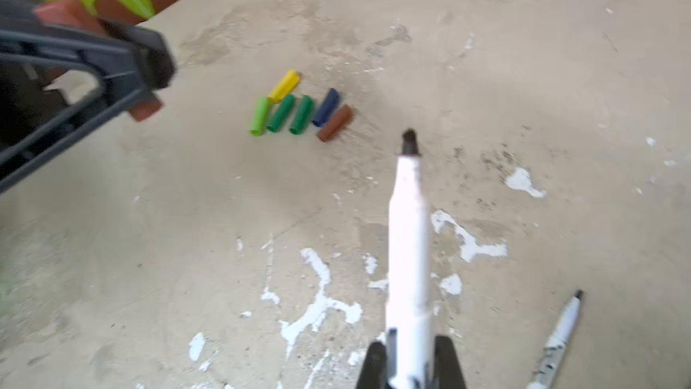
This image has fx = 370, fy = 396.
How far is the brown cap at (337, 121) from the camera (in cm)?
34.5
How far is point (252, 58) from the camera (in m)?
0.449
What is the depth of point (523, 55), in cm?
37.9
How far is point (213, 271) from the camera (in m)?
0.300
